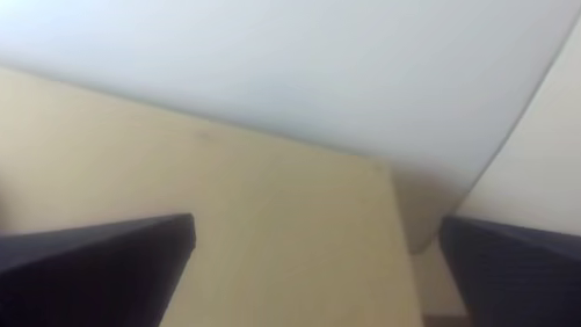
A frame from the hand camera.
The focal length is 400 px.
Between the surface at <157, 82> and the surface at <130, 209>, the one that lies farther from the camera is the surface at <157, 82>.
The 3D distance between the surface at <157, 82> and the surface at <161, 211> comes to 31.3 cm.
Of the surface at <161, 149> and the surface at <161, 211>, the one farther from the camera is the surface at <161, 149>.
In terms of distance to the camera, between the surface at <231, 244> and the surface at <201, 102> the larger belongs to the surface at <201, 102>.
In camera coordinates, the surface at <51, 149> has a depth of 48.2 cm.
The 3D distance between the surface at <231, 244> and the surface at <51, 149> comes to 28.3 cm.
